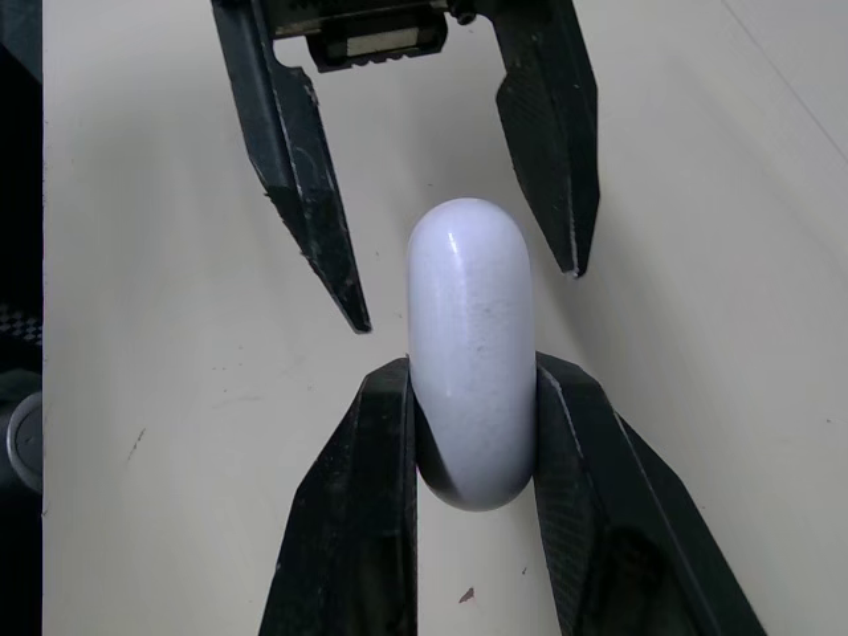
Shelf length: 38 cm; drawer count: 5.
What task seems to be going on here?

Passing a rounded object between two grippers.

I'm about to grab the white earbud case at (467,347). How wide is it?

about 1.9cm

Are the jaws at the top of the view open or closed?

They are open, with a clear gap between them.

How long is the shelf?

The shelf is 38 cm long.

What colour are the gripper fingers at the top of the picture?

They are black.

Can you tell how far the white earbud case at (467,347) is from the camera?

about 7.6cm

